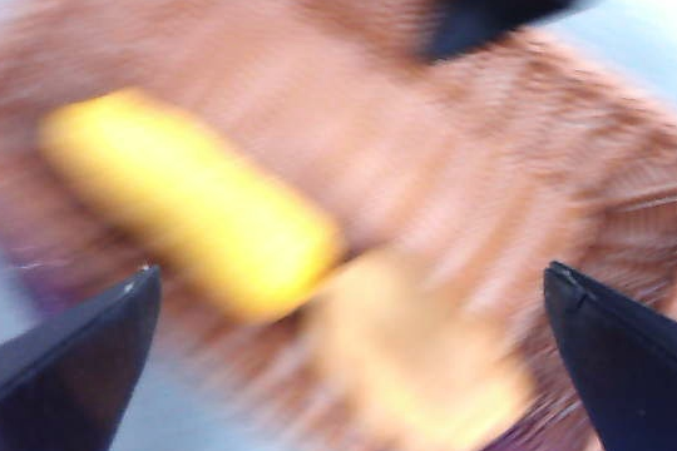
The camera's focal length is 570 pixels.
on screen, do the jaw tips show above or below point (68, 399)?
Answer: above
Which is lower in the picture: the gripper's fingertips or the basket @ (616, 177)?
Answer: the gripper's fingertips
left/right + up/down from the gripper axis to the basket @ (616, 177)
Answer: 13.1 cm to the right, 3.3 cm down
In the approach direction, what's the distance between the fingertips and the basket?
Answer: 15.2 cm
